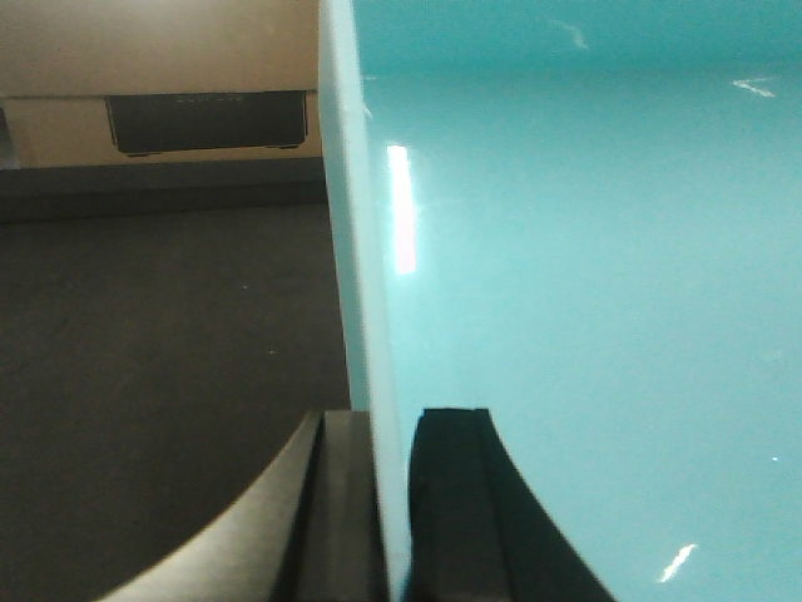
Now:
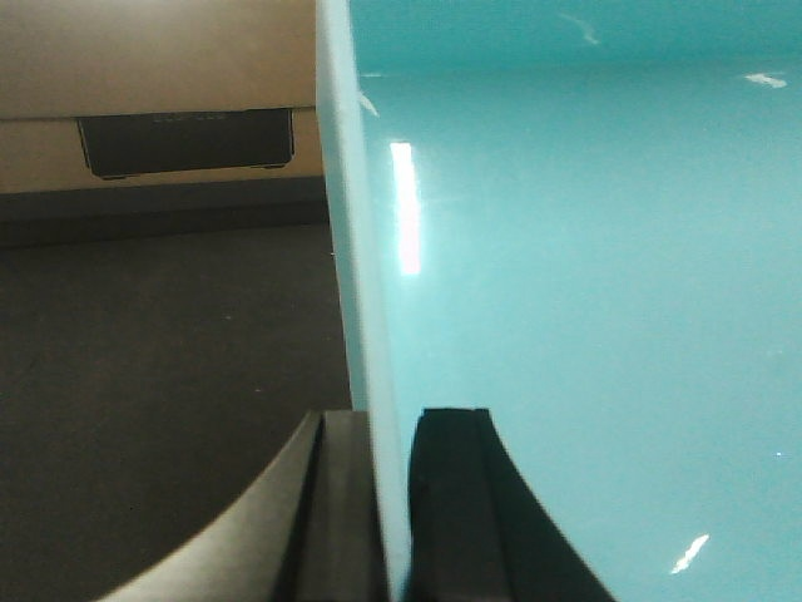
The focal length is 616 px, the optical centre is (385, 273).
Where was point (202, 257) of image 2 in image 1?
[219, 235]
